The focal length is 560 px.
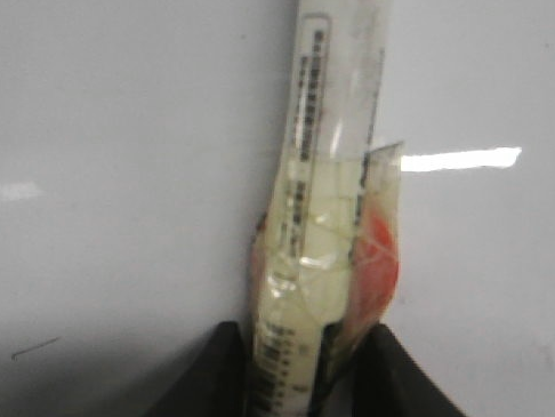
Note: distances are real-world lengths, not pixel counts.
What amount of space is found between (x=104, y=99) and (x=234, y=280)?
0.043 metres

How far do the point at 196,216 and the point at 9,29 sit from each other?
49mm

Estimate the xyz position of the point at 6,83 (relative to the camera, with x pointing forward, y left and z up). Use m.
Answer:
(0.110, 0.051, 0.024)

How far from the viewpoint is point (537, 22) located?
0.335ft

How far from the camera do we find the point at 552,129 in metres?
0.106

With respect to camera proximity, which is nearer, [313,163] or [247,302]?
[313,163]

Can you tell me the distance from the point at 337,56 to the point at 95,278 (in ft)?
0.223

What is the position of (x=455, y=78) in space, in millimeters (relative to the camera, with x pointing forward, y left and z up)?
(105, -33, 25)

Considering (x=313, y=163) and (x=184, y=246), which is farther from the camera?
(x=184, y=246)

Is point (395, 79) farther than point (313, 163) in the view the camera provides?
Yes

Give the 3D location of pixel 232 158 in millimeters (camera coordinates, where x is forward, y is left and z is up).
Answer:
(110, 9, 10)

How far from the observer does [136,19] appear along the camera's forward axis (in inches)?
4.17

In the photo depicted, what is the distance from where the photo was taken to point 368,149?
89mm

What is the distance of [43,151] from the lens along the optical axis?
11.2 centimetres

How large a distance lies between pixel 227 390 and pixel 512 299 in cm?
6.1

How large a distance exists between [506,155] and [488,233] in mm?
16

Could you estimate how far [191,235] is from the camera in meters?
0.114

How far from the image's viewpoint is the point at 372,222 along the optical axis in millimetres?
98

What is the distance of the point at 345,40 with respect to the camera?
0.082 meters

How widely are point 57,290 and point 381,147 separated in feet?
0.234

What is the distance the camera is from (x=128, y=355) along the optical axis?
12.0 centimetres
